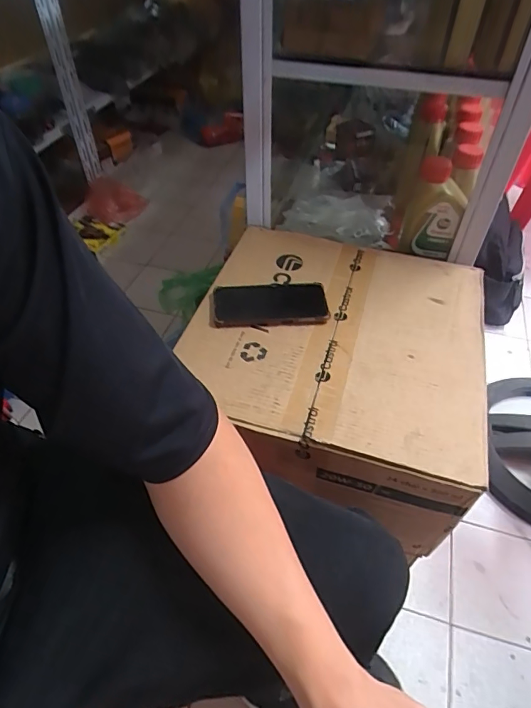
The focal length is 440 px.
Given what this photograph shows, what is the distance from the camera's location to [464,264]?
0.76 m

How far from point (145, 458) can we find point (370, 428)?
11.44 inches

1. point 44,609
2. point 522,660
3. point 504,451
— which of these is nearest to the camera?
point 44,609

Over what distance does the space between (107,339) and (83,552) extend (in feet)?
0.65

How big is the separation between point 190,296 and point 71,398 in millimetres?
814

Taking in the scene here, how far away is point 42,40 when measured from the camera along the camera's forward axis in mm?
1497

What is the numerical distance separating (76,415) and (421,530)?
470 mm

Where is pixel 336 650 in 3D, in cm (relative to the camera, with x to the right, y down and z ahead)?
(5.1, 21.1, 31.3)

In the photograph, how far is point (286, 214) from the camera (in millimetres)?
939

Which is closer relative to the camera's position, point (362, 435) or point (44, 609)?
point (44, 609)

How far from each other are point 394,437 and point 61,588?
35.8 centimetres

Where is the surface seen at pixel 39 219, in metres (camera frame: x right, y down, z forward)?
(-0.114, -0.068, 0.225)

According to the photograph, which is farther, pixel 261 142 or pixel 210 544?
pixel 261 142

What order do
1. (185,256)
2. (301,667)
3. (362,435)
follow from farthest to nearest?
(185,256) > (362,435) > (301,667)

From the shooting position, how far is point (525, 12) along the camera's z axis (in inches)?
20.42

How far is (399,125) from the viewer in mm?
1286

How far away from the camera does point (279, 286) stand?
0.68m

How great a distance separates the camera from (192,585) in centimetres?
35.1

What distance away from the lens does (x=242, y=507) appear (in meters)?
0.32

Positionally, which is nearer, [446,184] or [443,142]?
[446,184]

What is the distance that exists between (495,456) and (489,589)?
0.969ft

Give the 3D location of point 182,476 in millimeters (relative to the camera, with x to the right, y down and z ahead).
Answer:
(-58, 86, 312)

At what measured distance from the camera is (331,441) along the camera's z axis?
497mm
